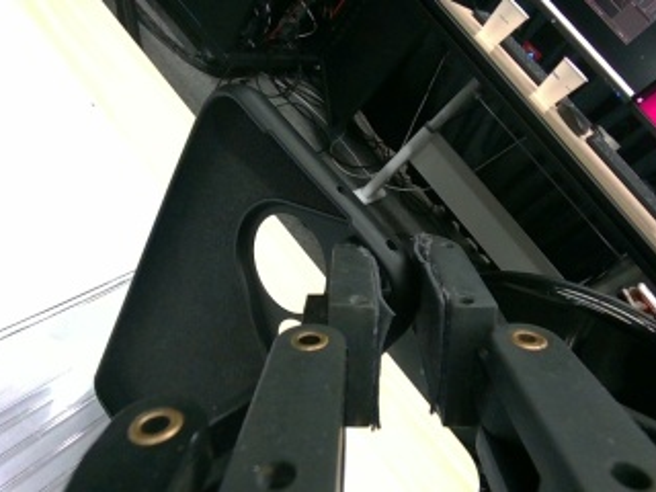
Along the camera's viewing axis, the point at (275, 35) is 172 centimetres out.
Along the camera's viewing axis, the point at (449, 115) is 140 centimetres out.
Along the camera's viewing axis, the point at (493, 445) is 7 centimetres out.
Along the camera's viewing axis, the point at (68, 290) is 24 centimetres out.
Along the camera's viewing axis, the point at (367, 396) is 8 centimetres out.
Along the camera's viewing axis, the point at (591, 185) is 79 centimetres out.
